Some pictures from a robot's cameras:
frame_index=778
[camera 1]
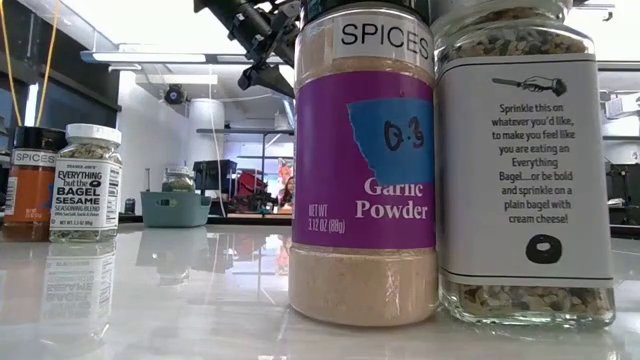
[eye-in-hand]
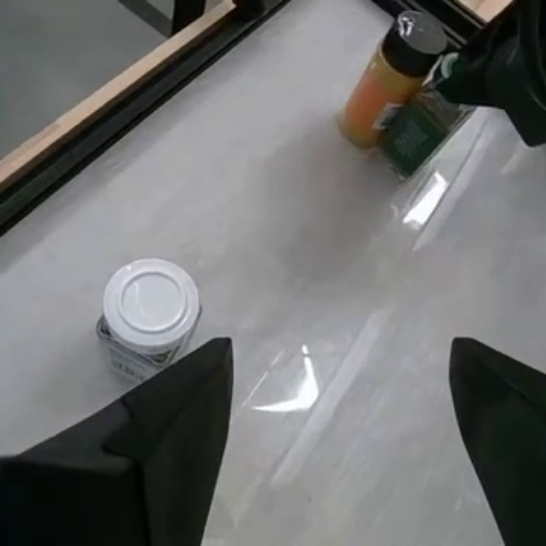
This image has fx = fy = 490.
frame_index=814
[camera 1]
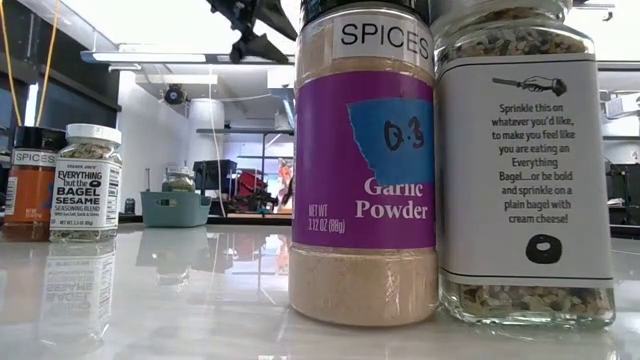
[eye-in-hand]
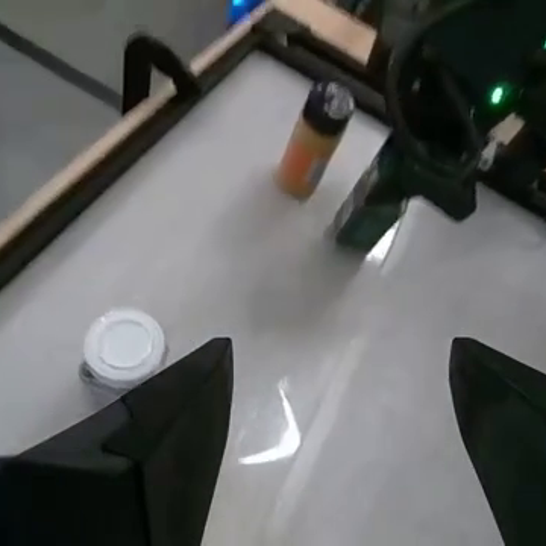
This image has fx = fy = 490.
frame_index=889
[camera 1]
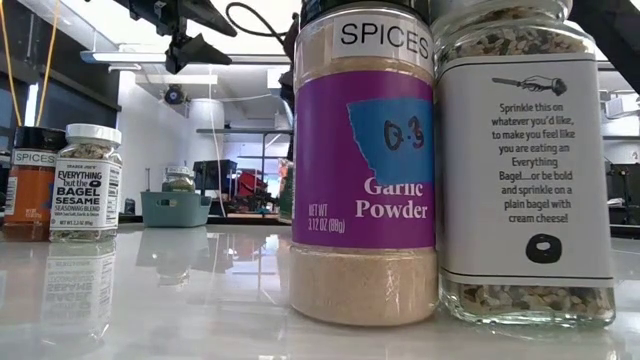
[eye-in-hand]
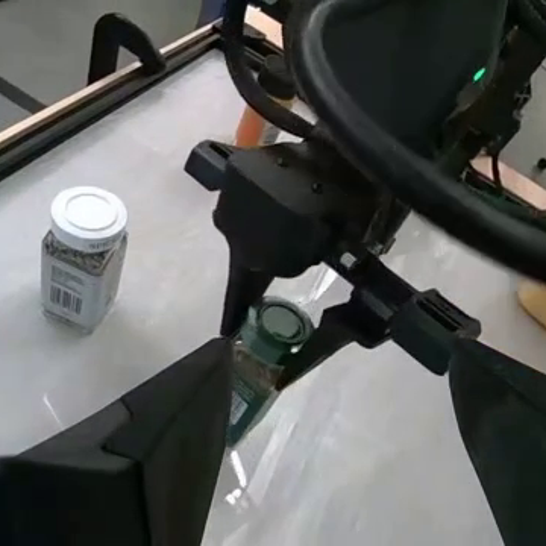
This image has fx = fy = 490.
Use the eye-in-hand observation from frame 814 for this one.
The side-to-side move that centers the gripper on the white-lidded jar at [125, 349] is 11.3 centimetres to the left.
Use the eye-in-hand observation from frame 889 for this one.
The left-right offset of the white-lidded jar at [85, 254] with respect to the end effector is 14.5 centimetres to the left.
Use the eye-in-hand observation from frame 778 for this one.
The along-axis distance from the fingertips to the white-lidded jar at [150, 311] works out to 11.6 centimetres.
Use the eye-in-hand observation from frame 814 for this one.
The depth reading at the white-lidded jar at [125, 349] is 28.2 centimetres.
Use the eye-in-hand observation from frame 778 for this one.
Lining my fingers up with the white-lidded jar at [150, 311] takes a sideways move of 8.2 centimetres to the left.
